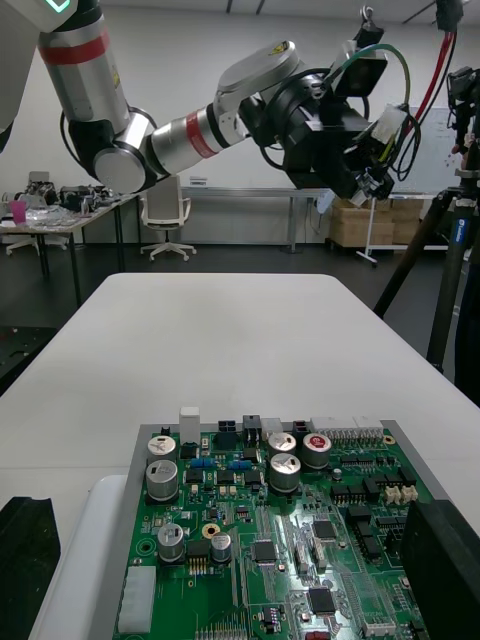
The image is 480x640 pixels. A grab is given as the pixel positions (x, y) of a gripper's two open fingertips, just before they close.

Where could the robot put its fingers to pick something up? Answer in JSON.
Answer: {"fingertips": [[128, 551], [258, 546]]}

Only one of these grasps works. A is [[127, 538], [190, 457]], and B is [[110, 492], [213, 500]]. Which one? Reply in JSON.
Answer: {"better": "B", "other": "blocked"}

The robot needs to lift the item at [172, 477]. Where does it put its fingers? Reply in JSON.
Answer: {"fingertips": [[128, 491], [196, 482]]}

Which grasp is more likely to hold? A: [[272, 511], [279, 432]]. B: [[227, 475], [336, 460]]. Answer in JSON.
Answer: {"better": "A", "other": "blocked"}

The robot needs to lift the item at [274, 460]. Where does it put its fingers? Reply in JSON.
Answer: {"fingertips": [[276, 430], [293, 515]]}

